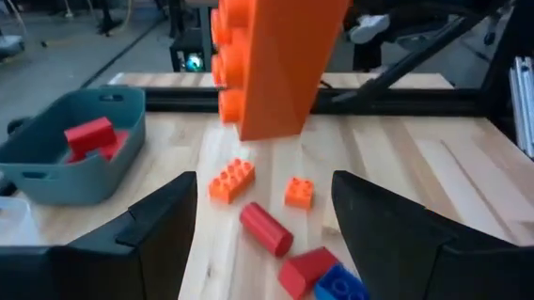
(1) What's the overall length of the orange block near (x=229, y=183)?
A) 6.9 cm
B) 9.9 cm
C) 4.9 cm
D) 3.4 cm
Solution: A
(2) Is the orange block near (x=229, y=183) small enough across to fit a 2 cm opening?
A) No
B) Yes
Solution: A
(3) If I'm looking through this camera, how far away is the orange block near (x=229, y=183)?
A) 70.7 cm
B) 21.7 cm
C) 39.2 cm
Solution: C
